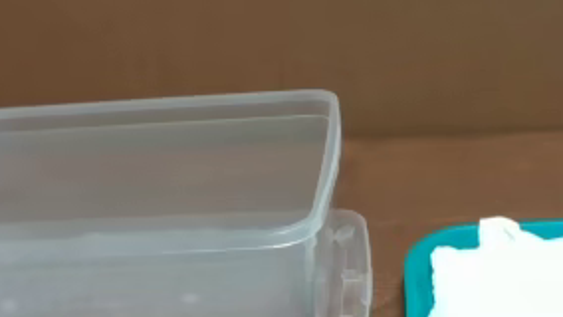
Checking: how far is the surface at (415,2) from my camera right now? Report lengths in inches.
22.3
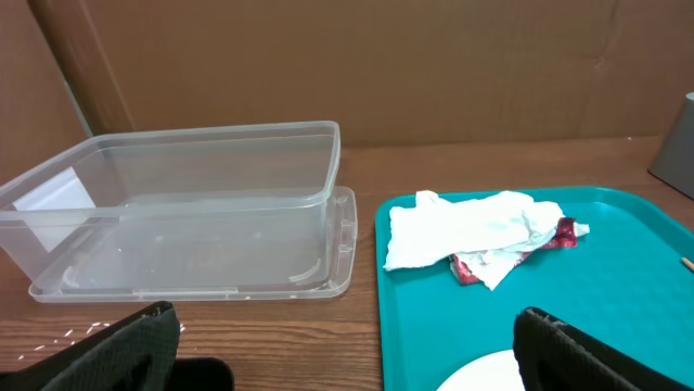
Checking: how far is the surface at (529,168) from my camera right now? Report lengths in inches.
19.9
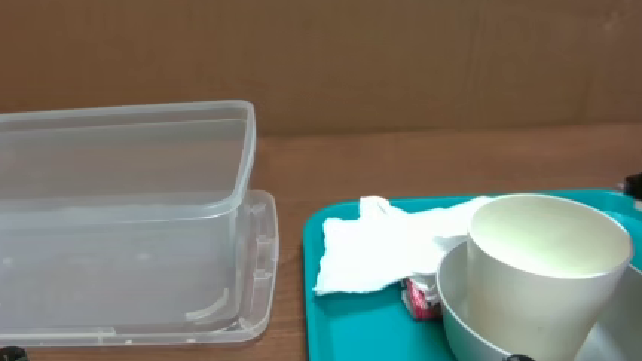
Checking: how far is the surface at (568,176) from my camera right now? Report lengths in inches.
20.1
